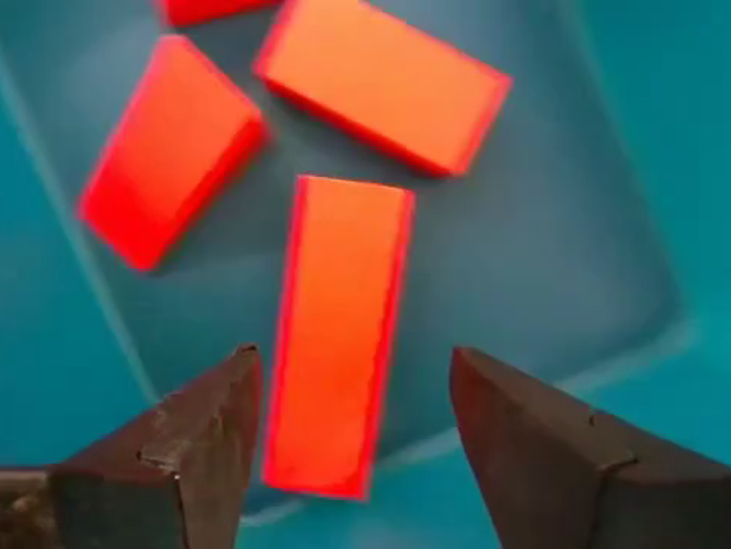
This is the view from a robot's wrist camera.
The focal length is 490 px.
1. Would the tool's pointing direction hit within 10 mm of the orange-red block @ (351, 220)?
No
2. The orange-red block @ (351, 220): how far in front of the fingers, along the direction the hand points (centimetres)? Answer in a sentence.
For the fingertips to be even with the orange-red block @ (351, 220), the arm must advance 3.7 cm.
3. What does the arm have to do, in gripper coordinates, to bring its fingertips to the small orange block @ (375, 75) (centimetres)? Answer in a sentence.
In the end effector's own frame, reaching the small orange block @ (375, 75) takes a move of 0.6 cm right, 6.2 cm up and 4.6 cm forward.
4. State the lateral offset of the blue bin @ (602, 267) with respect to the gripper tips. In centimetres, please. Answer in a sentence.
The left/right gap between the gripper fingers and the blue bin @ (602, 267) measures 8.0 cm right.
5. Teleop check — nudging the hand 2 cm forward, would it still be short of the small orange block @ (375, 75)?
Yes
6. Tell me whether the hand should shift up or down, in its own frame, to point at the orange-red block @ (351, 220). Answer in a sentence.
In the tool frame, pointing straight at the orange-red block @ (351, 220) requires the gripper to move up.
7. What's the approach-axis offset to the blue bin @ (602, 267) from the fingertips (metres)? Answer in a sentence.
The approach-axis offset between the TCP and the blue bin @ (602, 267) is 0.049 m.
